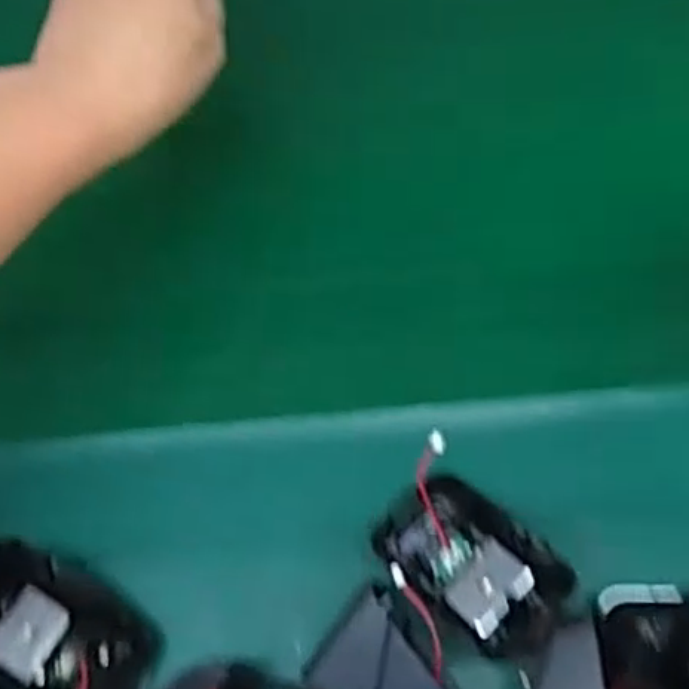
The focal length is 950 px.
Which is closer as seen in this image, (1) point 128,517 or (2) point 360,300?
(1) point 128,517

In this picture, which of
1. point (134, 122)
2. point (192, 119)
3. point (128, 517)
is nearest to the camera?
point (134, 122)

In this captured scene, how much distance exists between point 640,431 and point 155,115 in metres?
0.24

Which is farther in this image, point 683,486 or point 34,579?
point 683,486

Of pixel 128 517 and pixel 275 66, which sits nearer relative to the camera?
pixel 128 517

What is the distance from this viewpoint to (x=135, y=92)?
33.6cm

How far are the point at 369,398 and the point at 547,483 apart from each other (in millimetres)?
130

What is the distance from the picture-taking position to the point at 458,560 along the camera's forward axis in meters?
0.35

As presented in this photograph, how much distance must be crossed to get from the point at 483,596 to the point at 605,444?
106mm

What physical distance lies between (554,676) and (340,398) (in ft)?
0.73

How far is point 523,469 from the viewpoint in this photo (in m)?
0.41

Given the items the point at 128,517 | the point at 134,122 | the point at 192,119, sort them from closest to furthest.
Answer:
the point at 134,122
the point at 128,517
the point at 192,119

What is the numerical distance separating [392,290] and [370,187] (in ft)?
0.19

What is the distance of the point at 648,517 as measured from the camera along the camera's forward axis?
1.320 feet

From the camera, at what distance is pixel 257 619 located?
0.36 meters

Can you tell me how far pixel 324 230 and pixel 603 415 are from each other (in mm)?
180

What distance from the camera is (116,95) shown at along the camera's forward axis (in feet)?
1.09

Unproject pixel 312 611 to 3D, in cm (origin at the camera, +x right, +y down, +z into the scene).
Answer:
(-1.2, 10.4, 36.6)

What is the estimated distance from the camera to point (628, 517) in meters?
0.40

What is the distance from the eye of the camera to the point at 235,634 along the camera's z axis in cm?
35.8

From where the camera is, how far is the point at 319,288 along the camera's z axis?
502 millimetres

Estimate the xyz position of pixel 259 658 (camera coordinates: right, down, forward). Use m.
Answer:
(-0.032, 0.118, 0.351)

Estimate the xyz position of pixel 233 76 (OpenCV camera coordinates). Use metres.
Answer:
(-0.056, -0.136, 0.484)
